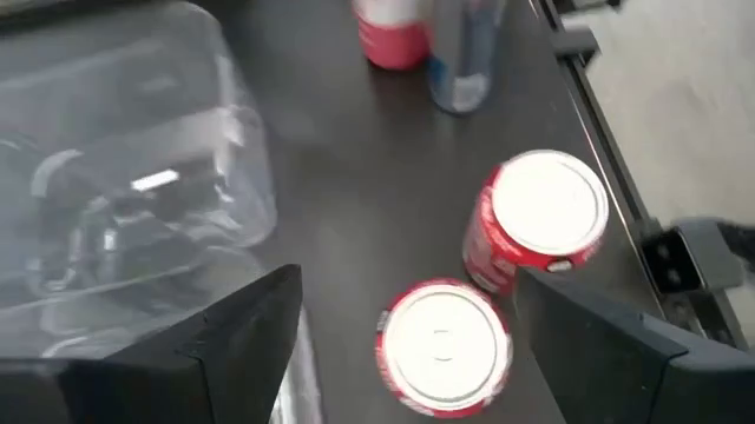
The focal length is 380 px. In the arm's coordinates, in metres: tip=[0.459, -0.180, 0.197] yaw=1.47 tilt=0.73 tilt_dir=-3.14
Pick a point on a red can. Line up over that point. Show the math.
Red can: at (442, 345)
Spot straight below the gripper: (418, 311)
Error right in the image ≈ 0.009 m
Error up in the image ≈ -0.014 m
Image right, in the arm's axes = (cos(yaw), sin(yaw)) = (cos(1.47), sin(1.47)) = (0.101, 0.995)
Image up, in the arm's axes = (-sin(yaw), cos(yaw)) = (-0.995, 0.101)
Move = error right × image right + error up × image up = 0.009 × (0.101, 0.995) + (-0.014) × (-0.995, 0.101) = (0.015, 0.008) m
New position = tip + move = (0.459, -0.180) + (0.015, 0.008) = (0.474, -0.172) m
Distance to move = √(0.015² + 0.008²) = 0.017 m
Already lined up (within 0.02 m)? 0.017 < 0.02, so yes
